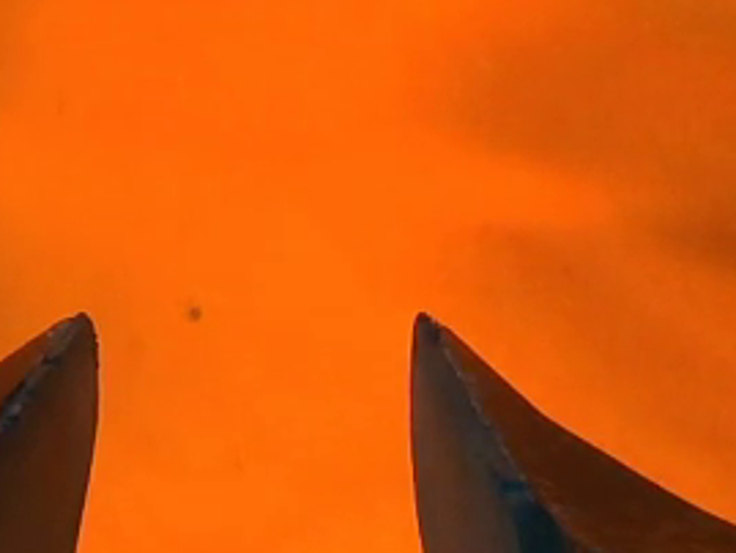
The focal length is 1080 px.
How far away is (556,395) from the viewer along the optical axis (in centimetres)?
19.3

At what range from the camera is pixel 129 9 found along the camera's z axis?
20.1 centimetres

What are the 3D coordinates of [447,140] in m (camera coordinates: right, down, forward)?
(0.013, -0.023, 0.183)

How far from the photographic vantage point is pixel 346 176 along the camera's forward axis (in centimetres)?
19.5

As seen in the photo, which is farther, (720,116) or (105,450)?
(105,450)

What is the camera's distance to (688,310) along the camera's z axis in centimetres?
17.4

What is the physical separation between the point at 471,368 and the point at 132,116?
11.4cm

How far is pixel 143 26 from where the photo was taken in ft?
0.66

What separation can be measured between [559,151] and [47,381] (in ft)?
0.30

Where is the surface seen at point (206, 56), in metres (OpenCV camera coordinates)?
(-0.030, -0.041, 0.197)

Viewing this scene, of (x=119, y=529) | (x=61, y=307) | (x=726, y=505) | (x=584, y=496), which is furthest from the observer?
(x=119, y=529)

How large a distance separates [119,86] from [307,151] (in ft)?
0.14

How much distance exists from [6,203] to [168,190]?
1.88 inches

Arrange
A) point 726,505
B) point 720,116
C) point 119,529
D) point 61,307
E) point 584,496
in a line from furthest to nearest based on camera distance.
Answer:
point 119,529
point 61,307
point 726,505
point 720,116
point 584,496

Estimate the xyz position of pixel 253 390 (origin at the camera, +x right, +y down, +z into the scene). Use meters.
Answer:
(-0.024, 0.024, 0.227)

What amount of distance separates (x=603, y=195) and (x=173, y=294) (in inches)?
3.78

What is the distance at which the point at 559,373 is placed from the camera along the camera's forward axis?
0.19 meters

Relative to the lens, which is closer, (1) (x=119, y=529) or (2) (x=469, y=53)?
(2) (x=469, y=53)

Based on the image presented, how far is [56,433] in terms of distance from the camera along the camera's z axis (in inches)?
4.82

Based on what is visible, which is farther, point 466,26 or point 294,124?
point 294,124

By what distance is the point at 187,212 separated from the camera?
21.5 cm

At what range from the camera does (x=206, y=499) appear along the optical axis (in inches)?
9.76

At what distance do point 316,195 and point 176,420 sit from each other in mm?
71
